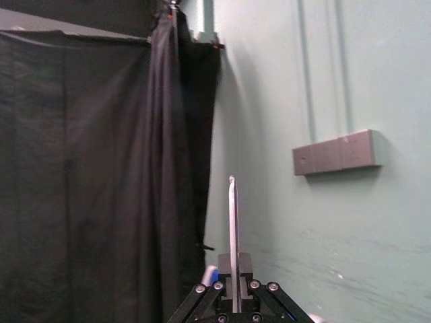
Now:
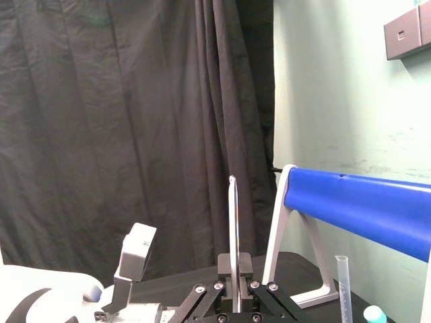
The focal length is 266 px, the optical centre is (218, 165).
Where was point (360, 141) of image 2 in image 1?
[276, 233]
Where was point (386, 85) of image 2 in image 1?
[294, 192]
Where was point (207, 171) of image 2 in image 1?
[139, 248]
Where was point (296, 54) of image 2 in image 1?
[230, 147]
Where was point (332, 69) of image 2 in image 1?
[257, 168]
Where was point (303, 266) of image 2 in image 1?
out of view
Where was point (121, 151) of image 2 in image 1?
[50, 219]
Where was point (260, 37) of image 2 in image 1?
[202, 129]
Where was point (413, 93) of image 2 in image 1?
[312, 203]
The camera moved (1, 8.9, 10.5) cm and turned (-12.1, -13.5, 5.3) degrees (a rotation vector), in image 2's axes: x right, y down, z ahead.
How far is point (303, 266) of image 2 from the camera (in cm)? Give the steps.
Same point in image 1: out of view, so can't triangulate
Depth ≈ 66.1 cm
